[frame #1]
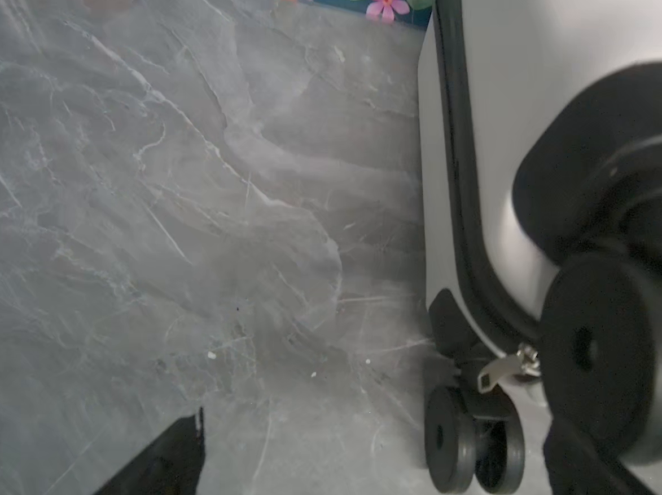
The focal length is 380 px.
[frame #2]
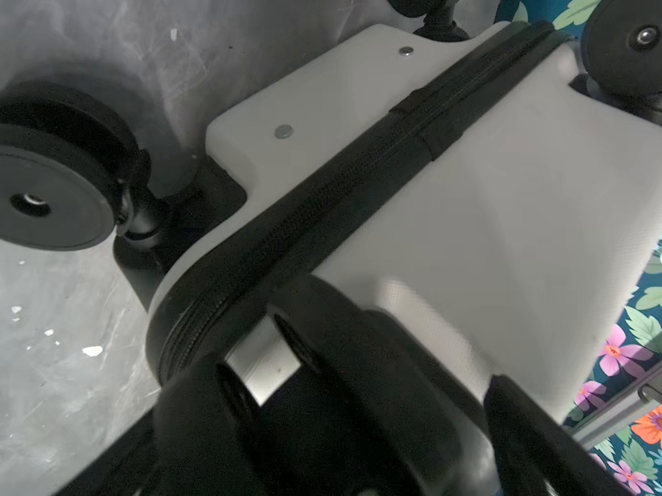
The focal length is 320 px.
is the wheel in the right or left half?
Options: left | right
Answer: left
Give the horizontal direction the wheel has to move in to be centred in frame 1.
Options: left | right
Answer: left
